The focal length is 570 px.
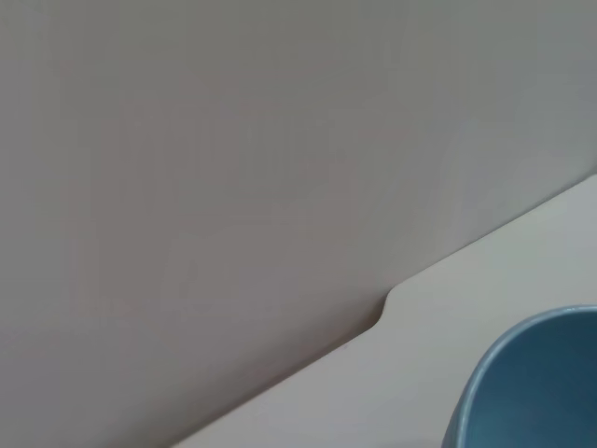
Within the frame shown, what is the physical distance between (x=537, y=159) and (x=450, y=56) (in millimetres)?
221

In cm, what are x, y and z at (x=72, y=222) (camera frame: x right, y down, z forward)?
(-10.1, -0.2, 26.4)

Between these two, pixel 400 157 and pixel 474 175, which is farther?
pixel 474 175

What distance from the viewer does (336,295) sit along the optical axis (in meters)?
0.44

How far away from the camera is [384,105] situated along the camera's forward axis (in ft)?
1.23

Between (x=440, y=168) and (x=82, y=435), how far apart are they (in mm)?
316

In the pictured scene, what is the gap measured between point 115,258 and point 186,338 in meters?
0.08

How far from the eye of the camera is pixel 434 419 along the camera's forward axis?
0.37m

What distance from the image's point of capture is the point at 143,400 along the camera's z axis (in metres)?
0.35

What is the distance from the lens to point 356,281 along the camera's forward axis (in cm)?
44.8

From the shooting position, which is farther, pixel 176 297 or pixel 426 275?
pixel 426 275

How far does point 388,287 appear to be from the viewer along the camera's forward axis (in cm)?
48.5

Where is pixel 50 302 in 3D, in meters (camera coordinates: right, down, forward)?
(-0.116, 0.037, 0.276)

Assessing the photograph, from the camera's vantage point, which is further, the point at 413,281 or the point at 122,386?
the point at 413,281

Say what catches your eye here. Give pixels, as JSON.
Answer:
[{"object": "blue bowl", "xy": [532, 383]}]

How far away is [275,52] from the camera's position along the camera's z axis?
0.30 meters

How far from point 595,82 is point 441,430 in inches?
15.87

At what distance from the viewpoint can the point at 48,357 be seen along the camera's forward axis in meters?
0.29
